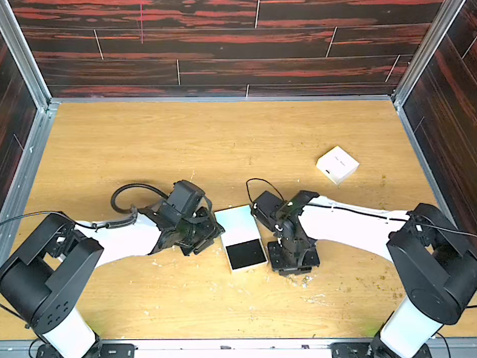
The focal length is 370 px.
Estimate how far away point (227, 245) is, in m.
0.882
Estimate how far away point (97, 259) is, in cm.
47.9
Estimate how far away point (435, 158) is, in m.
1.076
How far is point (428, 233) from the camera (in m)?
0.521
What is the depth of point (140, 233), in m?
0.609
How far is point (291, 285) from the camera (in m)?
0.856
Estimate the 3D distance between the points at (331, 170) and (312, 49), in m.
0.355
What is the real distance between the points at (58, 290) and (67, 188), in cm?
60.2
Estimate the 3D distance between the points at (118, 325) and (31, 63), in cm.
78.6
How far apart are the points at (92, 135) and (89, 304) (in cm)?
49.1
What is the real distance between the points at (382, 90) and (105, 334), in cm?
109.4
